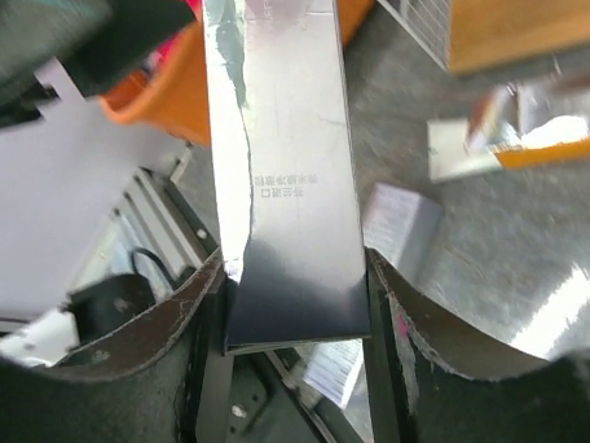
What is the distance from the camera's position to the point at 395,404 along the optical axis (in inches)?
3.48

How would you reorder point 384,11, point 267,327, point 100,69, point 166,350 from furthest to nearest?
point 384,11 > point 100,69 > point 267,327 > point 166,350

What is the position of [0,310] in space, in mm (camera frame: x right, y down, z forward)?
(-429, 129, 751)

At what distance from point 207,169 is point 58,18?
461 mm

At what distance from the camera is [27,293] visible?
29.91 inches

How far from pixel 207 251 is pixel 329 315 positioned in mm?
501

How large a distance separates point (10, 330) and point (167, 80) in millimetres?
530

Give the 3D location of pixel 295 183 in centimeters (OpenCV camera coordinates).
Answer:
(0.0, -0.9, 12.1)

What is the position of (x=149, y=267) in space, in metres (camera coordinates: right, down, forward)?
(-0.186, 0.058, 0.658)

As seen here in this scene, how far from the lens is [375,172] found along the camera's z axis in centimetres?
45.5

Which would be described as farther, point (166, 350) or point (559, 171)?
point (559, 171)

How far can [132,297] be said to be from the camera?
0.45 meters

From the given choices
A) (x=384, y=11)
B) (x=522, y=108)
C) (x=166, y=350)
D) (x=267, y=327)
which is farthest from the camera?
(x=384, y=11)

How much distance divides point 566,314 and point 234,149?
0.29m

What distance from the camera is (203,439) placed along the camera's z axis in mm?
88

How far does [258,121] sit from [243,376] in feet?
1.33

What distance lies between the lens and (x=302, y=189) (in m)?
0.12

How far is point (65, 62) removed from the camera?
25.9cm

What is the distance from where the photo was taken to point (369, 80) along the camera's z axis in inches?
19.11

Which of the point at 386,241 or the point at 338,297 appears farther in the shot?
the point at 386,241

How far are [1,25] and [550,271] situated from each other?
33.6 centimetres

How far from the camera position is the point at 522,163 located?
1.174 ft

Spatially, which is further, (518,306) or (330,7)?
(518,306)
